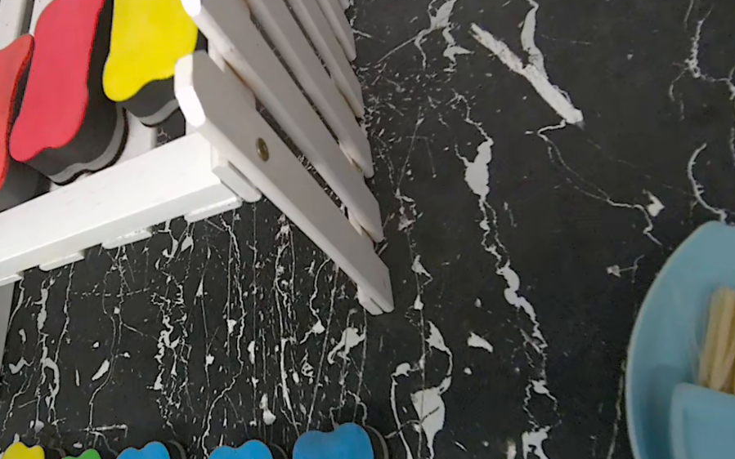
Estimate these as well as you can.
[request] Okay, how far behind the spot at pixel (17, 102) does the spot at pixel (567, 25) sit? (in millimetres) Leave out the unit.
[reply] 108
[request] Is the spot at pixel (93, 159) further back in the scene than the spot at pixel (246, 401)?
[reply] no
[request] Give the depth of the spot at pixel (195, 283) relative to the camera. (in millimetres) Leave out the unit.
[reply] 319
